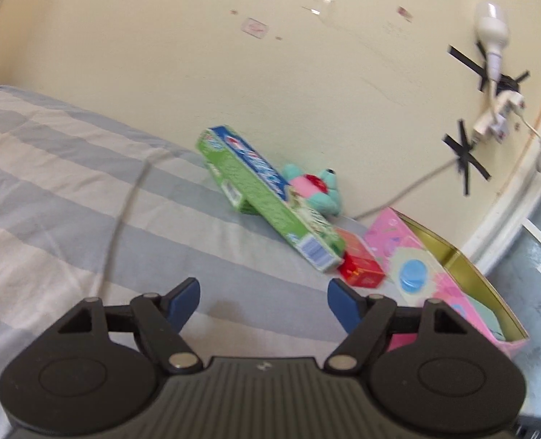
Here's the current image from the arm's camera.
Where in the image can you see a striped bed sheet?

x=70, y=168

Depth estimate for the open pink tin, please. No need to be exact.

381 mm

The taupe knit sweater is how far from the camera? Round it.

taupe knit sweater not visible

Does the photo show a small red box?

yes

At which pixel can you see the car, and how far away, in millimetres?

can't see any car

